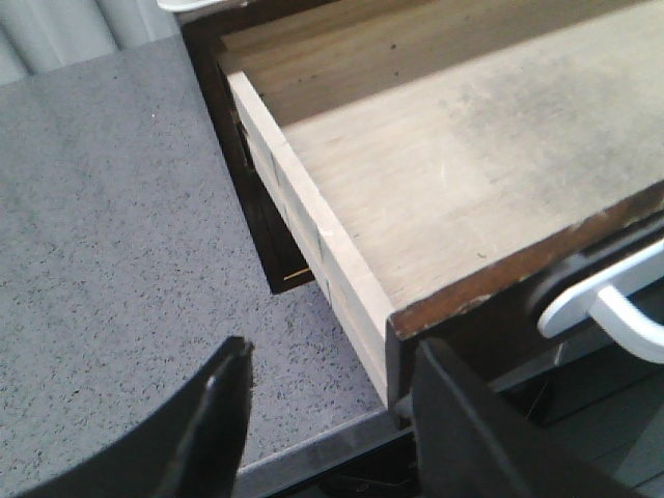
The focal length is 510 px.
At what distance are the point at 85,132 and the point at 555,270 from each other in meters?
0.569

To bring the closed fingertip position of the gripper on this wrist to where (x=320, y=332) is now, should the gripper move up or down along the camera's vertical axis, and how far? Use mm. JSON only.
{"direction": "down", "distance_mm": 41}

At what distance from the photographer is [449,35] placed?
36.4 centimetres

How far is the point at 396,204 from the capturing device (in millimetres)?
271

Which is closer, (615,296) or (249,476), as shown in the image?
(615,296)

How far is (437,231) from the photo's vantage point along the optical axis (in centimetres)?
25.6

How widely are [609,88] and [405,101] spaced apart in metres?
0.121

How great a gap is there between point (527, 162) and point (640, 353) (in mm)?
131

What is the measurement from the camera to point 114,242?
45.6 centimetres

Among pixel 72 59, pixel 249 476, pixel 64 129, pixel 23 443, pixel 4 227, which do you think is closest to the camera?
pixel 249 476

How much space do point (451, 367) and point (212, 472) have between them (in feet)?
0.151

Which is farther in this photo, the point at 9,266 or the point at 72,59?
the point at 72,59

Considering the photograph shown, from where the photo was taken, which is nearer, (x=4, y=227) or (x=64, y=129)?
(x=4, y=227)

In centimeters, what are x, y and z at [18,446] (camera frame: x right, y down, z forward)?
(-20.3, 14.1, 33.2)

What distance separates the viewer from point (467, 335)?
16.2 cm

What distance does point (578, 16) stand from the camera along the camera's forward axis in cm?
36.7

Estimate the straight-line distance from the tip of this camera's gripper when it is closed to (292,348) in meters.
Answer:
0.249

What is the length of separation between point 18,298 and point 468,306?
405mm

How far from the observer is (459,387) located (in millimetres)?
89

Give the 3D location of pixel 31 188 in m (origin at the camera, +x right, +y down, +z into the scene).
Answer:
(-0.307, -0.041, 0.527)

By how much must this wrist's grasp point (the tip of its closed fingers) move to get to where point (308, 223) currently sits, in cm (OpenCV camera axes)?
(-1.0, -3.5, 9.7)

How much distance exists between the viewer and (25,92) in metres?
0.674

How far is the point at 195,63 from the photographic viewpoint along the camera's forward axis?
0.257 metres

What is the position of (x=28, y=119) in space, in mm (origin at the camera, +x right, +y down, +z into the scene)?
(-368, -131, 625)

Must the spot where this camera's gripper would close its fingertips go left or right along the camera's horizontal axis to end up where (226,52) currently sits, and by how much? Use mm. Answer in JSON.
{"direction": "left", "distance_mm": 56}

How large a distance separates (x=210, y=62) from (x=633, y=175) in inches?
8.78

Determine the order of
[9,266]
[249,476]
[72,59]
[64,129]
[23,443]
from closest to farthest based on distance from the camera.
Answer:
1. [249,476]
2. [23,443]
3. [9,266]
4. [64,129]
5. [72,59]
